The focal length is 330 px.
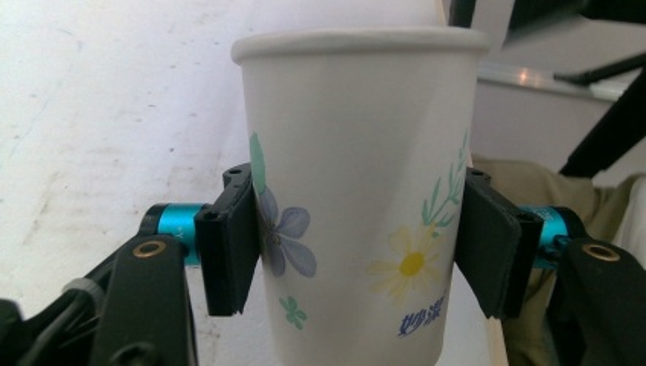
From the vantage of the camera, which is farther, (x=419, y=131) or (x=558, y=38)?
(x=558, y=38)

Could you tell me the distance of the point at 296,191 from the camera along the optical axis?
0.074m

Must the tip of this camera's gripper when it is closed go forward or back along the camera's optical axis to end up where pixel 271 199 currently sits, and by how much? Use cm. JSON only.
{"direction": "back", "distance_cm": 3.3}

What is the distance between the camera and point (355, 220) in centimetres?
7.3

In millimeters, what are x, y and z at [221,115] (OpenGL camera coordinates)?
(-74, 49, -241)

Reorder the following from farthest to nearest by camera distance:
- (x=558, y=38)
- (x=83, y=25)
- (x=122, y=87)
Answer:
(x=558, y=38)
(x=83, y=25)
(x=122, y=87)

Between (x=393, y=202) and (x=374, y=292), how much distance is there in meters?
0.023

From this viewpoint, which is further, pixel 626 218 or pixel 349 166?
pixel 626 218

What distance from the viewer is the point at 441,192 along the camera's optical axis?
0.075m

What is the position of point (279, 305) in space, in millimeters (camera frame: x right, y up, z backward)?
(-12, -34, -90)

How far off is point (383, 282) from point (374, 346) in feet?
0.060

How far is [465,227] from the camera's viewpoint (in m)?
0.091

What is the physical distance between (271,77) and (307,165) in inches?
0.77

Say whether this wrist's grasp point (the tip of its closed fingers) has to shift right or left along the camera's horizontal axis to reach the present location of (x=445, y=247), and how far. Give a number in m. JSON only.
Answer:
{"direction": "right", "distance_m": 0.021}

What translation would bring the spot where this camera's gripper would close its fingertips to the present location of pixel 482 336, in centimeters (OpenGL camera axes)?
(7.5, -7.5, -6.2)

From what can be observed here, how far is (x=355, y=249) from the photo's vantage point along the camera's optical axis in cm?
7.5

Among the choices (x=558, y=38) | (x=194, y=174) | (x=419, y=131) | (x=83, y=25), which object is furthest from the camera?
(x=558, y=38)

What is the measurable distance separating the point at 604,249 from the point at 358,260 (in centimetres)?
5.0

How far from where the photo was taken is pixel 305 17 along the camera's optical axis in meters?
0.301

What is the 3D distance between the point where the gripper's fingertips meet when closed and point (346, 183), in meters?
0.044

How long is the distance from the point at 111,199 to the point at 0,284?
6.7cm

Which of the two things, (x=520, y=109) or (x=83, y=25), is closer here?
(x=83, y=25)

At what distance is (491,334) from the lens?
0.577 feet

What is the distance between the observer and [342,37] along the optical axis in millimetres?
61

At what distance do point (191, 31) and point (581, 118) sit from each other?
1162mm

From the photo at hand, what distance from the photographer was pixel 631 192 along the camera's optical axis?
307 mm

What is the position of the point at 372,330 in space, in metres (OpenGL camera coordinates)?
(0.012, -0.036, -0.081)
